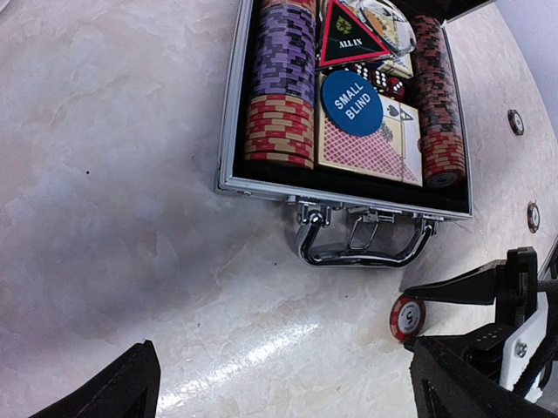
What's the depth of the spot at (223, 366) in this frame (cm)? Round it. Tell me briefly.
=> The z-distance from the camera to the spot at (223, 366) is 17 cm.
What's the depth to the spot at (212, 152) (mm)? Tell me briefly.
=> The spot at (212, 152) lies at roughly 182 mm from the camera.
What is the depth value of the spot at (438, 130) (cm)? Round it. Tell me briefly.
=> From the viewpoint of this photo, the spot at (438, 130) is 21 cm away.
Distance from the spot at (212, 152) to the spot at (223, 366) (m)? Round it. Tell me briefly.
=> The spot at (223, 366) and the spot at (212, 152) sit about 0.13 m from each other.
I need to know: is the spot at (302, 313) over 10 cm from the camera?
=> Yes
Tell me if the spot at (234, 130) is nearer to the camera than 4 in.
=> No
